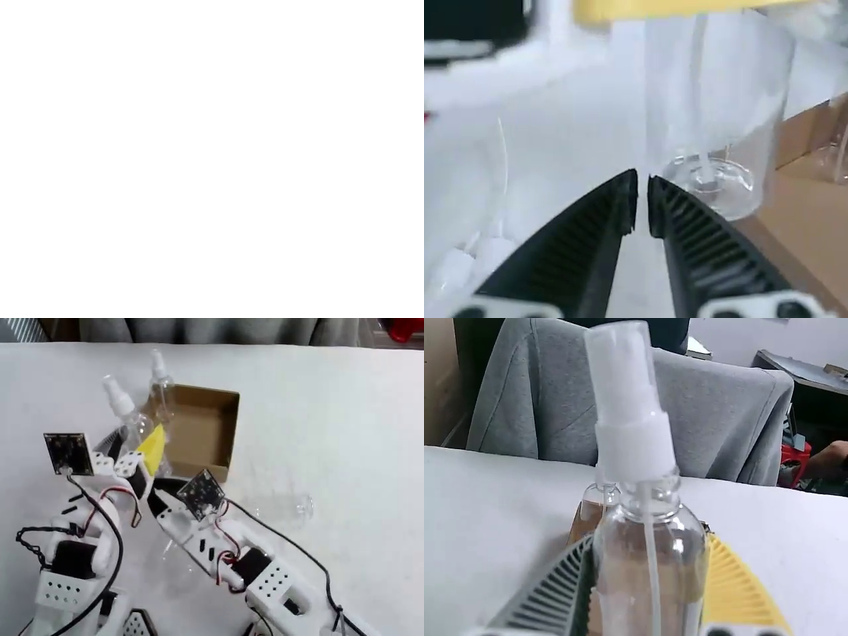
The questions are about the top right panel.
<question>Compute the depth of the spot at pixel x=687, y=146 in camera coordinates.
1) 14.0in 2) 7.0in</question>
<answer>1)</answer>
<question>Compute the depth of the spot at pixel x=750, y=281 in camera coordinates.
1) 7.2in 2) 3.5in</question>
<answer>2)</answer>
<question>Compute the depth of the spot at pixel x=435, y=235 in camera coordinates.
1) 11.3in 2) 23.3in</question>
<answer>1)</answer>
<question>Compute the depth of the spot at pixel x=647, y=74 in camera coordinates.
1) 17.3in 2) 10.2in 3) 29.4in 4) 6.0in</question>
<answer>1)</answer>
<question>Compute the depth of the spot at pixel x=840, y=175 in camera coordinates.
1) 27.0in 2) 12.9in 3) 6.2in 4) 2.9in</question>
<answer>2)</answer>
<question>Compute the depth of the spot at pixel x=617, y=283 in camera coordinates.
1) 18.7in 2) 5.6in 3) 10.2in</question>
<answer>3)</answer>
